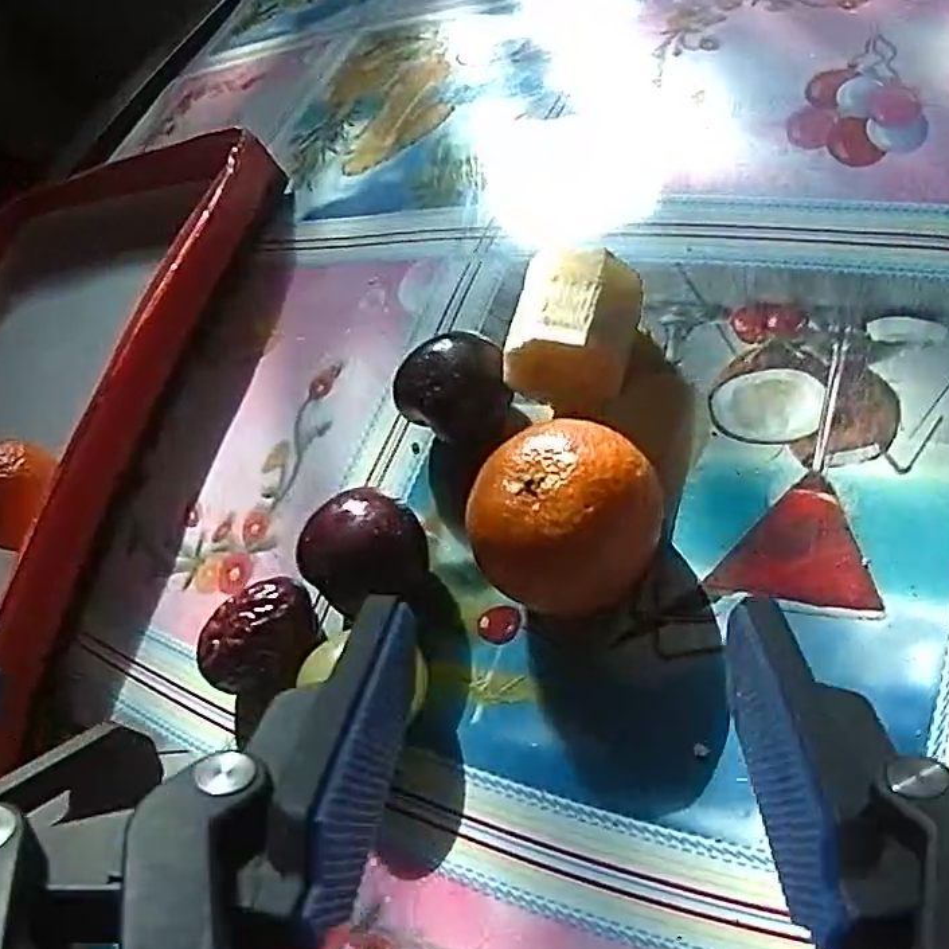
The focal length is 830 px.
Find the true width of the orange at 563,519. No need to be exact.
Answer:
3 cm
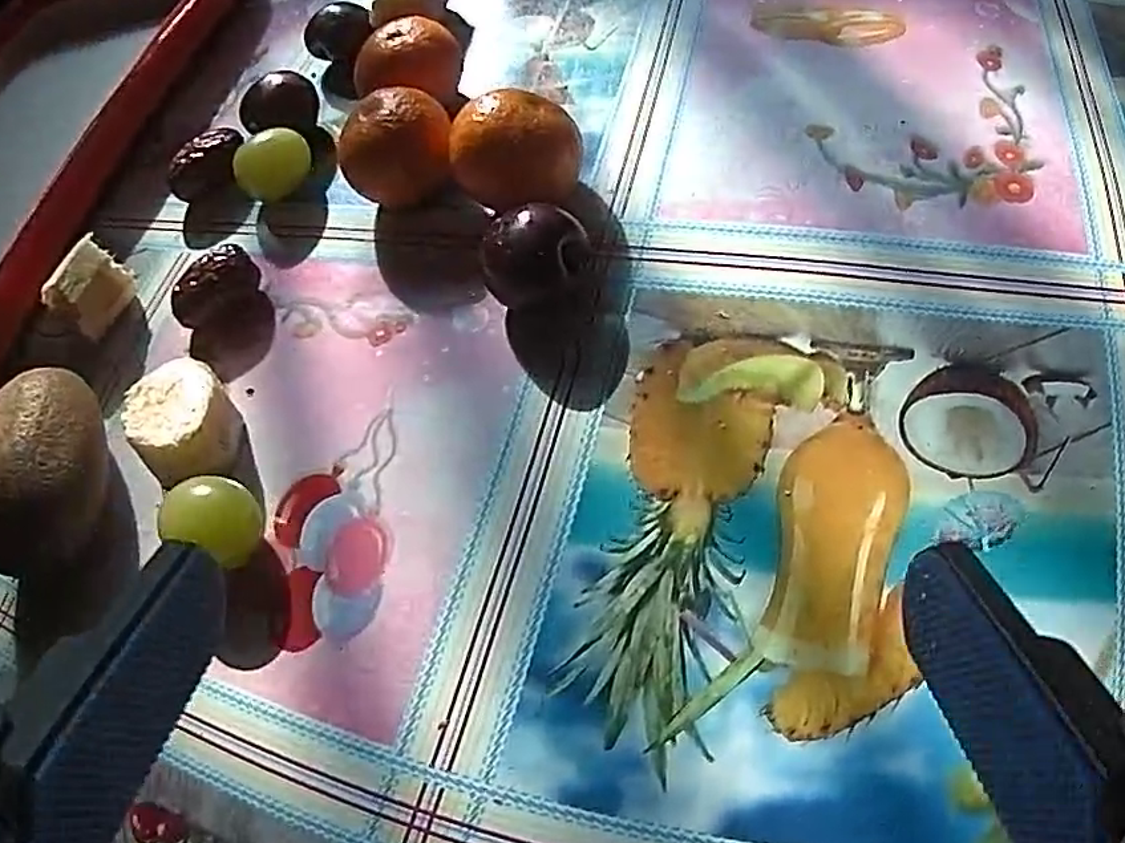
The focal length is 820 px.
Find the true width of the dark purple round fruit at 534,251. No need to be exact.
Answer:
3 cm
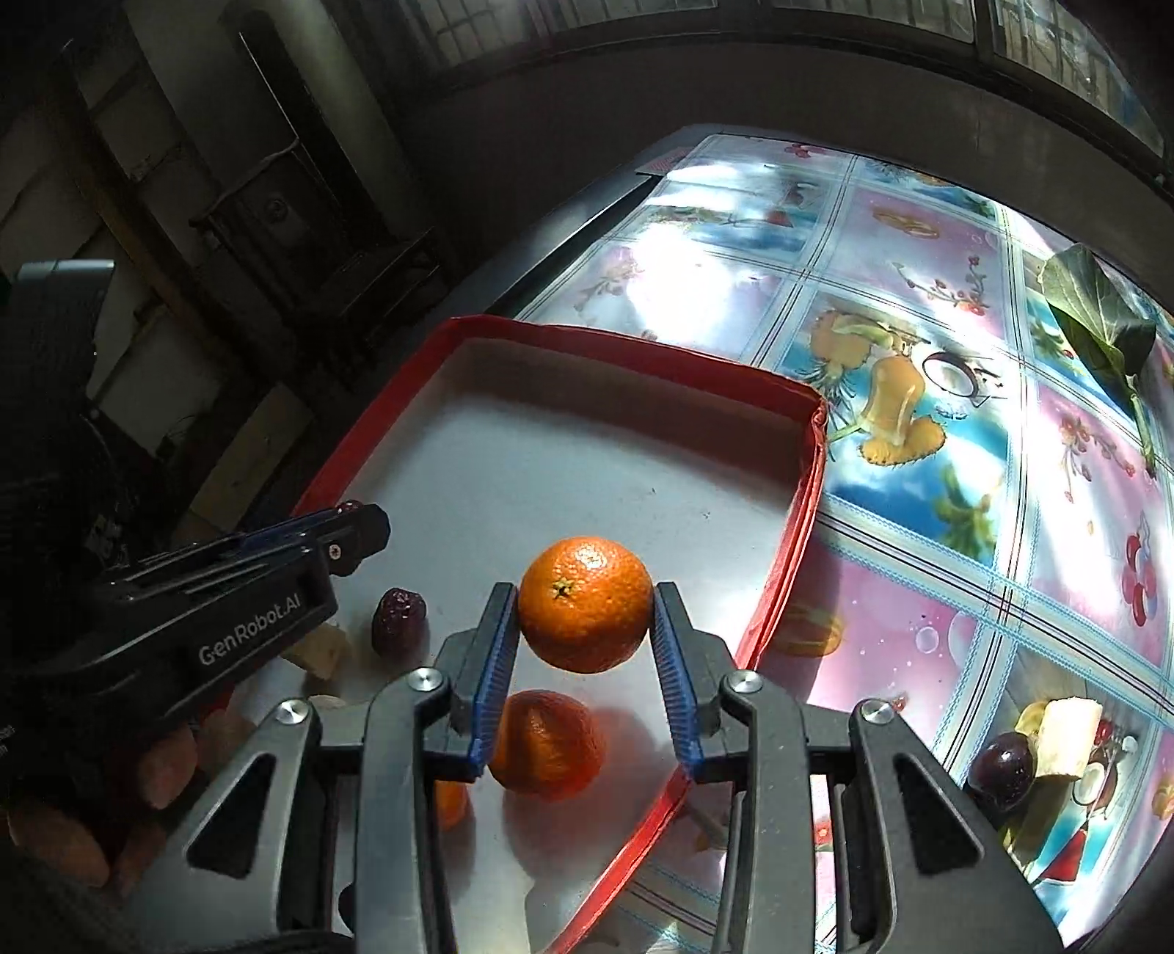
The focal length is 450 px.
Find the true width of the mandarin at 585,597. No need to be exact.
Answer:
3 cm
